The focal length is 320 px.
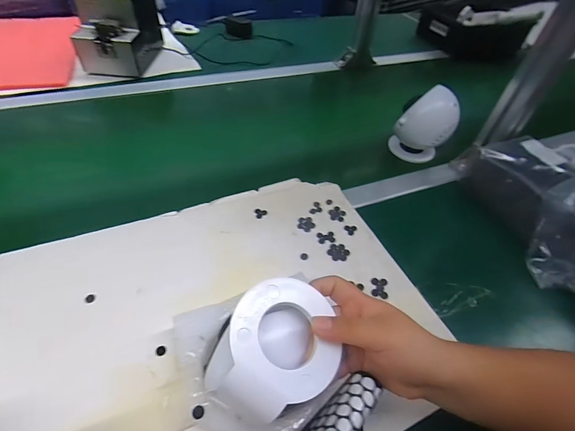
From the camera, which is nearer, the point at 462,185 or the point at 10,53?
the point at 462,185

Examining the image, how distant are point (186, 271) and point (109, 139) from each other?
0.901 meters

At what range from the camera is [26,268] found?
0.381m

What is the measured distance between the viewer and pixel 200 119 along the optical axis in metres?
1.130

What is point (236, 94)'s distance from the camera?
1.084 m

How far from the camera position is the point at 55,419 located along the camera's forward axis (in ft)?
0.937

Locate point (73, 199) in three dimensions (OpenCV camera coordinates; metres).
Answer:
(-0.729, -0.056, 1.104)

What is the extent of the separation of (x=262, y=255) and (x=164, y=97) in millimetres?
884

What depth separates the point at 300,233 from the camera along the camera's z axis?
1.504 feet

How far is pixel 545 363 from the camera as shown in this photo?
0.907 ft

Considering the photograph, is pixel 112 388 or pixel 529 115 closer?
pixel 112 388

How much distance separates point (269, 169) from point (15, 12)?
835 mm

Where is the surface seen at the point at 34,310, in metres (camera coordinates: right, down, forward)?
(-0.277, 0.104, 0.355)

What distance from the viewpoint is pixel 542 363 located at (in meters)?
0.277

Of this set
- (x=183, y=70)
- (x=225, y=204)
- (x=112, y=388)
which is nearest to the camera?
(x=112, y=388)

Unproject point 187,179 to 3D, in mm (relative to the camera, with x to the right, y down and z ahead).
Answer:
(-371, -135, 1201)

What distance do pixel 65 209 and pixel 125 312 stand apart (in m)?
0.942

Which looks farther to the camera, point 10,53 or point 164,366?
point 10,53

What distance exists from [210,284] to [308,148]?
71.6cm

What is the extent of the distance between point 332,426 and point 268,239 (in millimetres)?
263

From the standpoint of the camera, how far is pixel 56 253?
39.7 cm

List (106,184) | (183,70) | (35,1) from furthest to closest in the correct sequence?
(106,184) > (35,1) > (183,70)

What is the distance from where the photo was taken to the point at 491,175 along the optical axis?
508 millimetres
